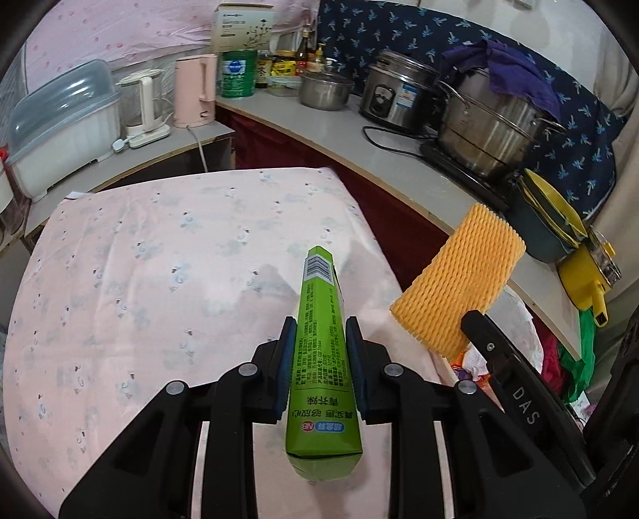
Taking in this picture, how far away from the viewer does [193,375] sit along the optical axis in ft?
0.677

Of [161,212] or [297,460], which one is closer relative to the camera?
[297,460]

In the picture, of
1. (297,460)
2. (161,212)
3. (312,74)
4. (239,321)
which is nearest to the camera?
(297,460)

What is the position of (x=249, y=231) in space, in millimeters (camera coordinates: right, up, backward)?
(-103, 40, -345)

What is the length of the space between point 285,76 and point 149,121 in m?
0.603

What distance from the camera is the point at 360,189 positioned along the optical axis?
54.2cm

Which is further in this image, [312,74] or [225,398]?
[312,74]

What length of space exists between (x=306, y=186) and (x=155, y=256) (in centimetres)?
28.2

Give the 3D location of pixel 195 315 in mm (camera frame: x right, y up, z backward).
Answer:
(-142, -64, -249)

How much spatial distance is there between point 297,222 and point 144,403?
1.049 ft

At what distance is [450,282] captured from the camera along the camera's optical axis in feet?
0.572

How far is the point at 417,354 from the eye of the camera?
0.859ft

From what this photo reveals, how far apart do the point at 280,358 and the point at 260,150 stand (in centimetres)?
79.5

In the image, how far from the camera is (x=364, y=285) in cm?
31.6

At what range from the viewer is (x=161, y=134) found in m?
0.544

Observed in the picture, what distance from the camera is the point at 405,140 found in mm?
652

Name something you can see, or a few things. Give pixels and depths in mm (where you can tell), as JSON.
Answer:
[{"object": "pink kettle", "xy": [196, 89], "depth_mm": 537}, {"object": "pink-clothed table", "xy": [160, 279], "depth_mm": 266}, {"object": "long green carton", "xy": [321, 339], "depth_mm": 106}, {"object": "covered dish rack", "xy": [59, 132]}]

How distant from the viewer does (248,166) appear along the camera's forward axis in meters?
0.803
